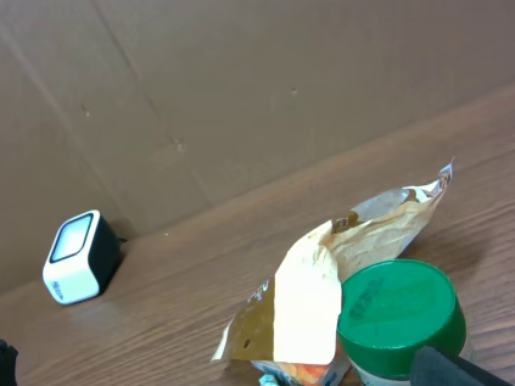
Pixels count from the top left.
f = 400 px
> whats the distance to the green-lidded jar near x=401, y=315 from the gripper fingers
140 millimetres
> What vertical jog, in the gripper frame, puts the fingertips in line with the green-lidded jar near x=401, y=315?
down by 58 millimetres
